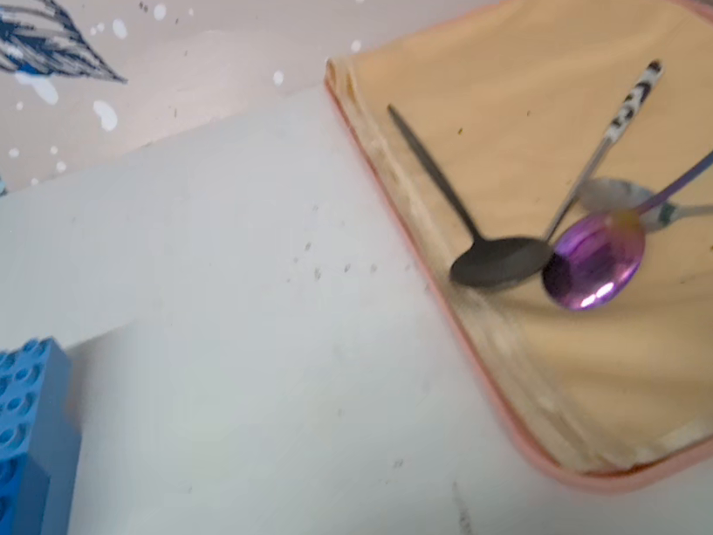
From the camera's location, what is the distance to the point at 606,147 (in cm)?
29.4

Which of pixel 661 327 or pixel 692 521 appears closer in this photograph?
pixel 692 521

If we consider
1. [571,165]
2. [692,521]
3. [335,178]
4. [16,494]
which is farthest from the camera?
[335,178]

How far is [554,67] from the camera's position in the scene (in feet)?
1.120

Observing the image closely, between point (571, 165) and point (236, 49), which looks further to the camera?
point (236, 49)

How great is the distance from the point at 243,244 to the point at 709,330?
215 mm

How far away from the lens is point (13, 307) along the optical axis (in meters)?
0.331

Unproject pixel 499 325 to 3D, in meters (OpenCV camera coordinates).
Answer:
(0.060, 0.021, 0.256)

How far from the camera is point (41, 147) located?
17.25 inches

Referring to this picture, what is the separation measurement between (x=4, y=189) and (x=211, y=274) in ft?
0.731

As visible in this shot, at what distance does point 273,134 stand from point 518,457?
0.238m

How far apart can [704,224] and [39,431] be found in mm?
289

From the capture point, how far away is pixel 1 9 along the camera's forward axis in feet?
1.456

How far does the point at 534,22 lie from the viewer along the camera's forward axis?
1.218ft

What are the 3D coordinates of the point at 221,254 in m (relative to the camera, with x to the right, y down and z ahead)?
(-0.074, -0.008, 0.318)

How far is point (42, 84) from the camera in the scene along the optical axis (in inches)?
18.81

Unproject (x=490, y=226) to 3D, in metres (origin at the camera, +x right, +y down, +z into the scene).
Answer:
(0.064, -0.020, 0.285)

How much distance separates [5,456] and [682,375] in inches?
10.14

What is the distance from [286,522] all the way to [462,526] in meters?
0.064

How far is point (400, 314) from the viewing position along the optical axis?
0.888 feet

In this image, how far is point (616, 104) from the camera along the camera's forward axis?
1.017 feet

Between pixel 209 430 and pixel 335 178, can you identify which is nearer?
pixel 209 430

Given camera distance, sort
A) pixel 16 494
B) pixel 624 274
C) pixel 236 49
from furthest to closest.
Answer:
1. pixel 236 49
2. pixel 624 274
3. pixel 16 494
